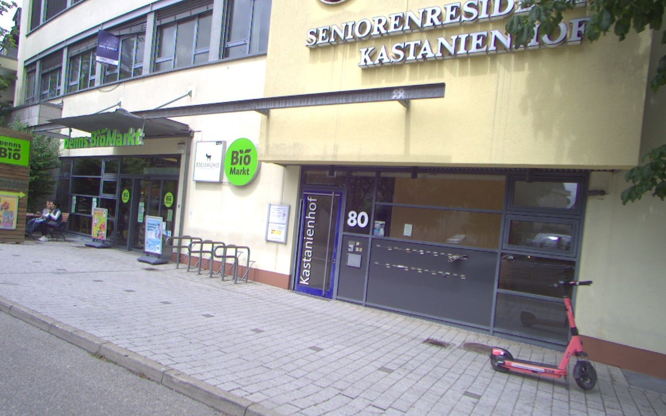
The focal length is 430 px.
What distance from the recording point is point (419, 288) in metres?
7.97

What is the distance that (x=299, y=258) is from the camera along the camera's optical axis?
9.30 m

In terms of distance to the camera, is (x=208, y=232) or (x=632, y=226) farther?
(x=208, y=232)

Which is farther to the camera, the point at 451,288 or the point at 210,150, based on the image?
the point at 210,150

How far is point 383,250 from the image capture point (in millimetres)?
8354

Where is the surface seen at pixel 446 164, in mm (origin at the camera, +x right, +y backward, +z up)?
(1813, -7043, 670)

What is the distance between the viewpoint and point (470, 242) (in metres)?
9.05

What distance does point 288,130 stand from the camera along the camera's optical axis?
8.63 metres

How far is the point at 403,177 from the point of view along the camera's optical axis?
9727mm

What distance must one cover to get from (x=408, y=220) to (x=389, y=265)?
1738 millimetres

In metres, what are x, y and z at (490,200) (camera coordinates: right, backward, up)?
(3.20, -8.94, 0.15)

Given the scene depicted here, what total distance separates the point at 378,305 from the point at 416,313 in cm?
77

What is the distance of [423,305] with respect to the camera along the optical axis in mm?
7890

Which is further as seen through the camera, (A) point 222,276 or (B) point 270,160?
(A) point 222,276

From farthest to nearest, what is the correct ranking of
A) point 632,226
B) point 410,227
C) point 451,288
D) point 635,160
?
point 410,227, point 451,288, point 632,226, point 635,160

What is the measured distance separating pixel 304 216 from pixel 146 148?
605cm

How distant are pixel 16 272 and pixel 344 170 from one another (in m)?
6.59

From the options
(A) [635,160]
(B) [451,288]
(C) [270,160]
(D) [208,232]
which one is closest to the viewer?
(A) [635,160]

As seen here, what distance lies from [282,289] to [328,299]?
1.13 meters

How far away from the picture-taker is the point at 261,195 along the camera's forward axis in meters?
9.92

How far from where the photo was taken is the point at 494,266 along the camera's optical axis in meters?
7.37

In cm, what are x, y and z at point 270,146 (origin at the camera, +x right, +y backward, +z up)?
(-130, -879, 121)

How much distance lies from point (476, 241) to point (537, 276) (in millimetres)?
3723
